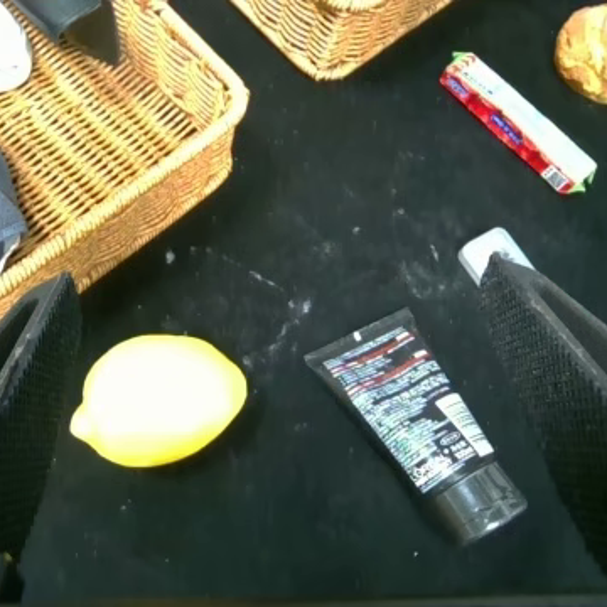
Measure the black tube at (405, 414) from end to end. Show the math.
Physical size ~ 12.8 cm
Endpoints: (355, 333), (481, 537)
Size in pixels = sqrt((481 - 355)**2 + (537 - 333)**2) = 240 px
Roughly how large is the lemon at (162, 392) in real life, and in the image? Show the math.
Physical size ~ 7.2 cm
Endpoints: (109, 459), (203, 342)
Size in pixels = sqrt((203 - 109)**2 + (459 - 342)**2) = 150 px
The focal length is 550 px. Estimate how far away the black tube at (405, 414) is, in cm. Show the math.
Distance = focal length * physical size / size in pixels = 550 * 12.8 / 240 = 29.3 cm
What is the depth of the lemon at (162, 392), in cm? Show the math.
Distance = focal length * physical size / size in pixels = 550 * 7.2 / 150 = 26.4 cm
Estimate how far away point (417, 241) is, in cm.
37.0
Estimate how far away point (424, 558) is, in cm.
30.0
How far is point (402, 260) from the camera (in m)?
0.36
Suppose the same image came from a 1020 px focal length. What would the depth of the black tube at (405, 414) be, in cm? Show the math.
Distance = focal length * physical size / size in pixels = 1020 * 12.8 / 240 = 54.4 cm
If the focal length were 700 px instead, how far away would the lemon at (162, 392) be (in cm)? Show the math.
Distance = focal length * physical size / size in pixels = 700 * 7.2 / 150 = 33.6 cm
